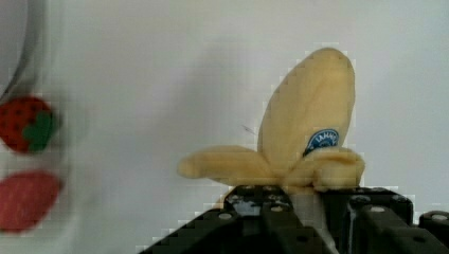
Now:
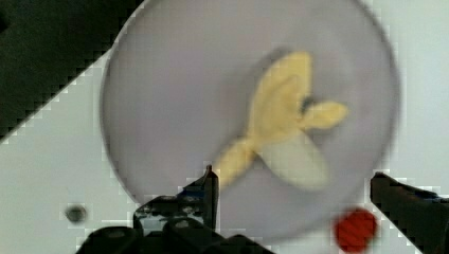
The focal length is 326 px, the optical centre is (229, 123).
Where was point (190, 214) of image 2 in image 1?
on the gripper
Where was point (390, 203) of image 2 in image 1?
on the gripper
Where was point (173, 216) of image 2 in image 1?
on the gripper
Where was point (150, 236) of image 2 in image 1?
on the gripper
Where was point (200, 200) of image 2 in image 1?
on the gripper
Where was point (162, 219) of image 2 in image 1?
on the gripper
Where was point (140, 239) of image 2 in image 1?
on the gripper
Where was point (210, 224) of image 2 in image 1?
on the gripper
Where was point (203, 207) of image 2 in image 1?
on the gripper
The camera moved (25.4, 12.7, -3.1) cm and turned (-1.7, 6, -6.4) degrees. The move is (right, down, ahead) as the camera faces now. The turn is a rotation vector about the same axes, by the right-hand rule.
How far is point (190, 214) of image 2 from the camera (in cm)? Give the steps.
In image 1: it moves with the camera, so can't triangulate
Depth ≈ 11.2 cm
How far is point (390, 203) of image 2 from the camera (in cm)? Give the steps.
In image 1: it moves with the camera, so can't triangulate
Depth ≈ 15.2 cm
